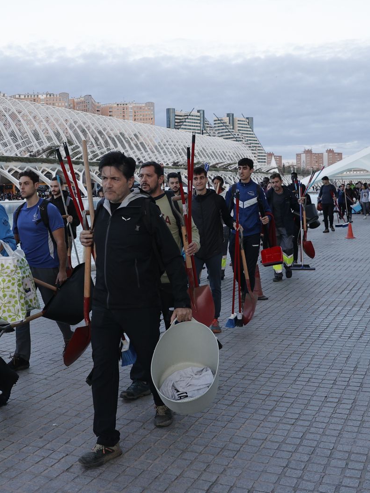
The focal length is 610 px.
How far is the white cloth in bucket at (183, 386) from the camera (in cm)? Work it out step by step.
Endpoints: (160, 391), (213, 374)
Actual span ≈ 35.4 cm
Apparent span = √((213 - 160)² + (391 - 374)²) = 56 px
Depth = focal length · actual span / apparent span = 610 · 35.4 / 56 = 385.6 cm
